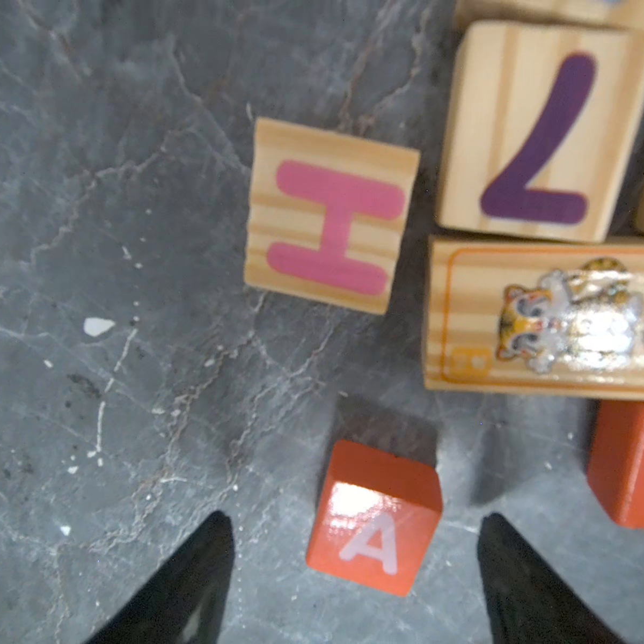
the block at pixel (375, 519) lateral offset from jaws (cm; count left as positive): -0.3
the block at pixel (375, 519) height off gripper centerline, wrist view (cm; use signs: + is up): 0.7
depth reading for the block at pixel (375, 519) (cm): 9.0
